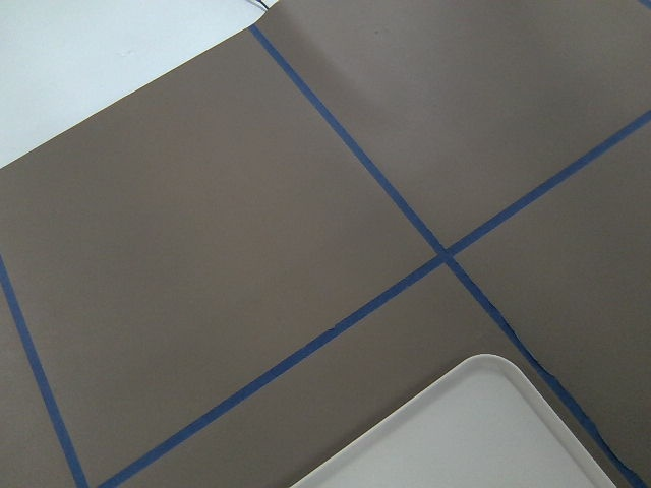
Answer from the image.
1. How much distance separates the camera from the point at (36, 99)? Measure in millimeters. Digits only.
755
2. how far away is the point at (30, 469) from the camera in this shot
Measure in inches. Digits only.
17.3
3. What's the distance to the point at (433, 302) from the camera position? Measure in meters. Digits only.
0.457
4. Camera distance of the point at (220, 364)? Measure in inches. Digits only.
18.0
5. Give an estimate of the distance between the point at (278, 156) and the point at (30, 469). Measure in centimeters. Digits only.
39.6
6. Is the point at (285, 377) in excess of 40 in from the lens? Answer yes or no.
no
